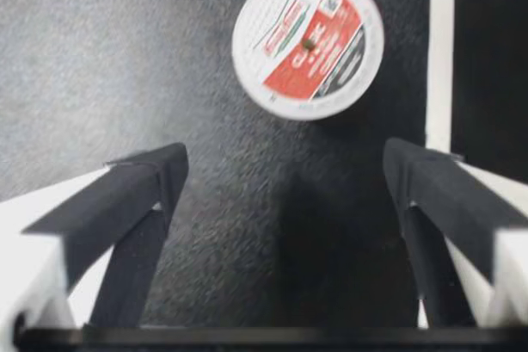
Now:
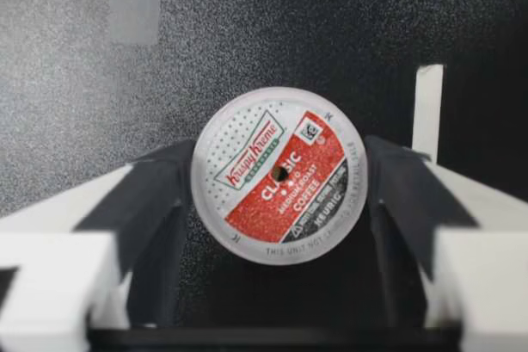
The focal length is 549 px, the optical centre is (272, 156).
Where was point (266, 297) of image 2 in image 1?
[307, 177]
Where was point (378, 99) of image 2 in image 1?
out of view
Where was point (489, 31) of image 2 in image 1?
out of view
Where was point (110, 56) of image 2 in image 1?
out of view
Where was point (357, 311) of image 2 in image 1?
[389, 185]
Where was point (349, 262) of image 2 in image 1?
[380, 142]
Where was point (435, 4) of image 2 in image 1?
out of view
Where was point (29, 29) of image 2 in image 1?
out of view
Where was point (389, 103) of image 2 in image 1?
[408, 1]
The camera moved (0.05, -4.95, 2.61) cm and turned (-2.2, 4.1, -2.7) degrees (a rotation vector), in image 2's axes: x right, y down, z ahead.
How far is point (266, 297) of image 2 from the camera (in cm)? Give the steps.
Same point in image 1: (307, 177)
Lens distortion: small
With the camera's turn undone = (307, 177) rotated by (2.2, -4.1, 2.7) degrees = (267, 157)
Disparity in y = 157 - 297 = -140 px
Pixels from centre = 157 - 156 = 1 px
Depth = (focal length * move down - pixels from centre * move ahead) / disparity = (549 * (-4.95) - 1 * 2.61) / (-140) = (-2717.55 - 2.61) / (-140) = -2720.16 / (-140) = 19.4 cm
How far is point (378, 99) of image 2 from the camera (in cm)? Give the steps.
Same point in image 1: out of view, so can't triangulate
Depth by eye: about 19.4 cm
